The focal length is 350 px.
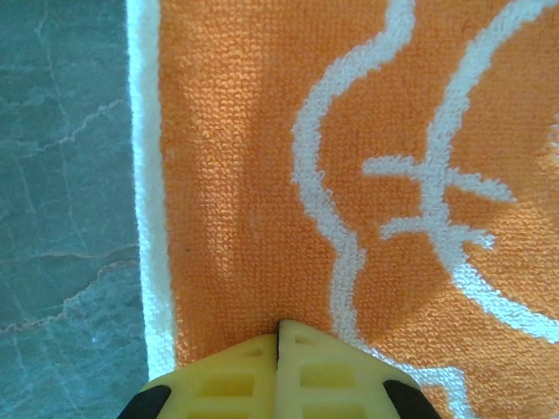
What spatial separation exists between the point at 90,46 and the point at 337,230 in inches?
2.86

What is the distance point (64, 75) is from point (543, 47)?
112 mm

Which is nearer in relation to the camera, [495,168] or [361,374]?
[361,374]

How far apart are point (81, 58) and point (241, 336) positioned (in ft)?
0.252

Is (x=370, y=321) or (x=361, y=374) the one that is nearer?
(x=361, y=374)

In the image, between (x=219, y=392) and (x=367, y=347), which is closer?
(x=219, y=392)

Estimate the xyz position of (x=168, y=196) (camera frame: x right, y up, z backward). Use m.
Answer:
(-0.026, 0.003, -0.084)

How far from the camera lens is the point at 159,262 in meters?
0.086

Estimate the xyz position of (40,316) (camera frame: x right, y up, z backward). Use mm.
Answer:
(-62, -28, -89)

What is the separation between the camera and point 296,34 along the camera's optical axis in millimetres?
80

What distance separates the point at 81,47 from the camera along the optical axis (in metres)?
0.081

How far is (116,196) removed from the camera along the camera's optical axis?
8.7 cm

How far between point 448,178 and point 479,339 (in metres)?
0.042

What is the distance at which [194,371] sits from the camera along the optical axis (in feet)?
0.220

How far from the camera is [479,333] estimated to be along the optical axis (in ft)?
0.294

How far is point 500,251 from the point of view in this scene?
8.7 cm

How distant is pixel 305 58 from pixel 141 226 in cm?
5.6

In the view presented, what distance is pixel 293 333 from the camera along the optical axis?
79 millimetres

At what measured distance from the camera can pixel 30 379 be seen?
91mm

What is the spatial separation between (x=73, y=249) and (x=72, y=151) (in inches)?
0.96

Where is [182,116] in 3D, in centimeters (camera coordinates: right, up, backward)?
(-2.2, 2.1, -8.1)
